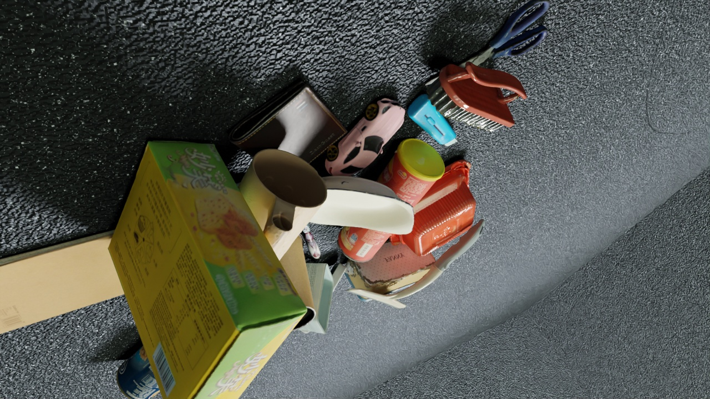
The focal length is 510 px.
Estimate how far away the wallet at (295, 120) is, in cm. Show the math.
Edge pixels: (236, 146), (310, 87)
Physical span parallel to the image plane: about 10.2 cm
Apparent span = sqrt((310 - 236)^2 + (146 - 87)^2) = 95 px
Depth = focal length * physical span / apparent span = 510 * 10.2 / 95 = 54.8 cm
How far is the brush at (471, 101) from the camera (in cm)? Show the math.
Edge pixels: (427, 90), (513, 117)
Physical span parallel to the image plane: about 10.7 cm
Apparent span = sqrt((513 - 427)^2 + (117 - 90)^2) = 90 px
Depth = focal length * physical span / apparent span = 510 * 10.7 / 90 = 60.6 cm
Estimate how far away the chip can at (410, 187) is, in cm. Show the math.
Edge pixels: (432, 147), (342, 252)
Physical span parallel to the image plane: about 20.5 cm
Apparent span = sqrt((432 - 342)^2 + (252 - 147)^2) = 138 px
Depth = focal length * physical span / apparent span = 510 * 20.5 / 138 = 75.8 cm
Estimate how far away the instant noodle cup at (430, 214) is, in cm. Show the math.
Edge pixels: (464, 160), (395, 244)
Physical span parallel to the image plane: about 18.7 cm
Apparent span = sqrt((464 - 395)^2 + (244 - 160)^2) = 109 px
Depth = focal length * physical span / apparent span = 510 * 18.7 / 109 = 87.5 cm
